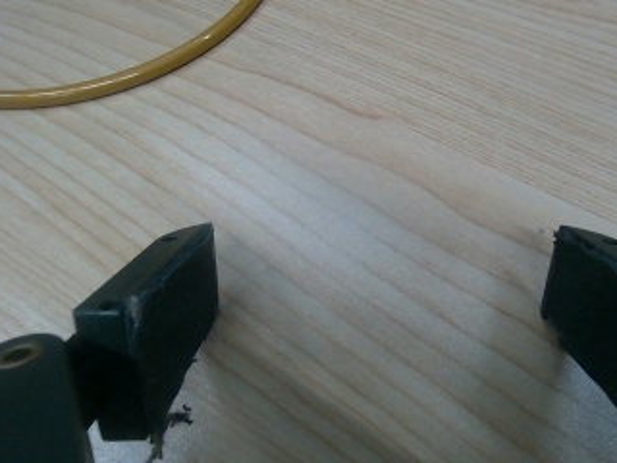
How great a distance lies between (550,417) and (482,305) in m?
0.028

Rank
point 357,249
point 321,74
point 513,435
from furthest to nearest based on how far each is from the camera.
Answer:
point 321,74
point 357,249
point 513,435

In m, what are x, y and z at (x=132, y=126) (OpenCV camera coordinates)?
(-0.055, -0.033, 0.135)

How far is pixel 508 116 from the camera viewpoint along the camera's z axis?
12.7 centimetres

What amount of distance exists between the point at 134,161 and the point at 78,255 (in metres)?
0.032

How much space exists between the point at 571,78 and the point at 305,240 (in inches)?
4.11

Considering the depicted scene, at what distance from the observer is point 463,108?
0.130 m

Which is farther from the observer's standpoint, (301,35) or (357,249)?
(301,35)

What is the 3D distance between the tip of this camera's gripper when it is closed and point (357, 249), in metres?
0.004

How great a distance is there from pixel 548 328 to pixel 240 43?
5.29 inches

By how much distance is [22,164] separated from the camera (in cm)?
13.1

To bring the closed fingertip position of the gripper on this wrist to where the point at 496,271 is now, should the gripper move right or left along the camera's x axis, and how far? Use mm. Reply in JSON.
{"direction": "right", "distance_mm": 33}

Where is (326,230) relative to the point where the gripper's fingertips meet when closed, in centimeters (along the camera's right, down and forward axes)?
(-1.2, -0.7, 0.5)

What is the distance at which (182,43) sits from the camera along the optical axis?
15.3cm

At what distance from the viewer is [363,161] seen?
4.90 inches

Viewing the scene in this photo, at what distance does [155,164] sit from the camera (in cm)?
12.8

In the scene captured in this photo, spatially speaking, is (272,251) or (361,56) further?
(361,56)

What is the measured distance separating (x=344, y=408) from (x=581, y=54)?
13.9 centimetres

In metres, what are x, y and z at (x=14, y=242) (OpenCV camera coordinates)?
(-0.079, 0.003, 0.118)

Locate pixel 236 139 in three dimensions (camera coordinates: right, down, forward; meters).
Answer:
(-0.022, -0.028, 0.130)

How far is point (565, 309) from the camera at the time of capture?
80 mm

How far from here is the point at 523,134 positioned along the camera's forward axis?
0.407 ft

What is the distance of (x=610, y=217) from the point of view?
0.361 feet

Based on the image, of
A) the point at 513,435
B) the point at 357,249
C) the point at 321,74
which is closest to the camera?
the point at 513,435

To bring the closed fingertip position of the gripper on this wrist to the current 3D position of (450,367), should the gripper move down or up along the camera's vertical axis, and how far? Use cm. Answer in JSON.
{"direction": "down", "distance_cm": 2.6}

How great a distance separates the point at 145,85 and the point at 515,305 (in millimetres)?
133

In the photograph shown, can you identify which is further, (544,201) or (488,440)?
(544,201)
